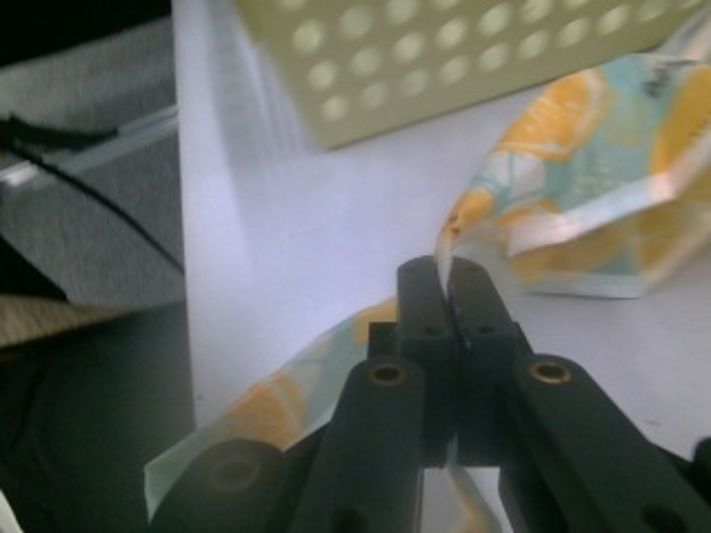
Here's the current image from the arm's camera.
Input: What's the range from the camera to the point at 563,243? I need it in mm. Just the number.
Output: 117
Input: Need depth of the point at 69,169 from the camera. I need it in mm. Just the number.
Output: 1295
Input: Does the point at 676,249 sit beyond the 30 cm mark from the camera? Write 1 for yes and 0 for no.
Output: 0
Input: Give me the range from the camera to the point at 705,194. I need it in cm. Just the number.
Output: 11.7
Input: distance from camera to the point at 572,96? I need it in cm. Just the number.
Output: 12.4
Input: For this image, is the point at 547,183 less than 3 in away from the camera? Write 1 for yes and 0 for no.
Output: 0
